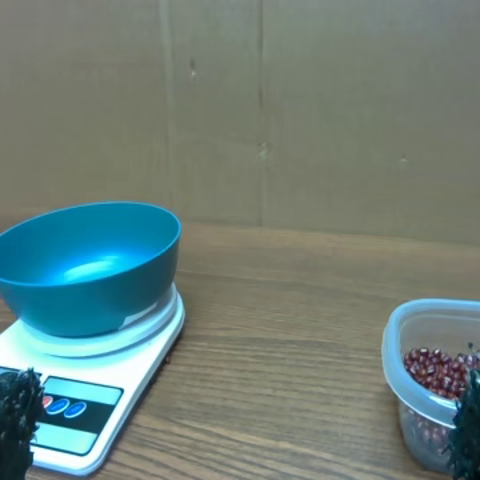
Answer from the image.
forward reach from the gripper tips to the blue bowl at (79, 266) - 32.5 centimetres.
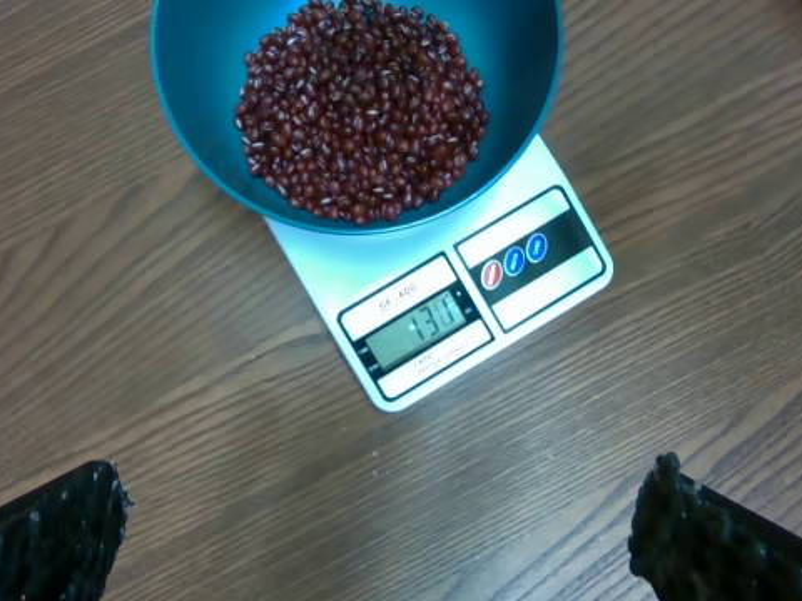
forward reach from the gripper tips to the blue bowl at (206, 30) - 20.5 centimetres.
